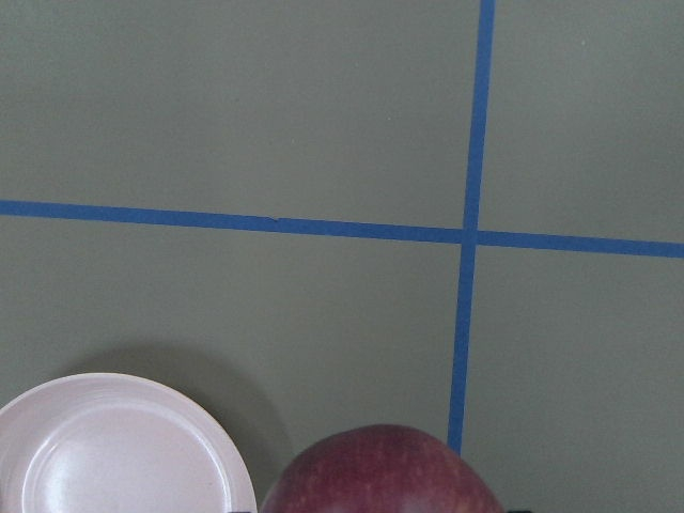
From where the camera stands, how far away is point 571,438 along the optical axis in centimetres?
35.5

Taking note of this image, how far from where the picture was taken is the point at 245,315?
347 mm

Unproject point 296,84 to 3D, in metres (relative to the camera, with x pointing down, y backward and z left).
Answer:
(-0.119, -0.340, 0.031)

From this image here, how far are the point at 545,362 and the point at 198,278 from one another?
0.827 feet

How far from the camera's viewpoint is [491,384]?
0.352 meters

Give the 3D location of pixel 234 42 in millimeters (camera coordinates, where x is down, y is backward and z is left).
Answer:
(-148, -338, 73)

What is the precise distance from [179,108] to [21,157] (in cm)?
11.3

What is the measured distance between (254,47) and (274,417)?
0.257m

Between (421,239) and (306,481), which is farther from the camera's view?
(421,239)

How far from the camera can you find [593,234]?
34.9 cm

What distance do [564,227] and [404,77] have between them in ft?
0.502

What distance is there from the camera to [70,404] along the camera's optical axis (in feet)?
1.109

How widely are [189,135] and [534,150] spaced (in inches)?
9.40

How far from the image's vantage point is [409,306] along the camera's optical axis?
34.9cm

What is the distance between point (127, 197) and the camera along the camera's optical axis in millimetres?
342

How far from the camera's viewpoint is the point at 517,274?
349mm

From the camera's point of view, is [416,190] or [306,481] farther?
[416,190]

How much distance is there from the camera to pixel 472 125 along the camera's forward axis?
0.343 meters

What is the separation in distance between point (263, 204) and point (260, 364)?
0.369ft

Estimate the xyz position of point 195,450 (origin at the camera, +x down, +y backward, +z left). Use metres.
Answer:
(0.132, -0.340, 0.101)

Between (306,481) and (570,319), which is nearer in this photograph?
(306,481)
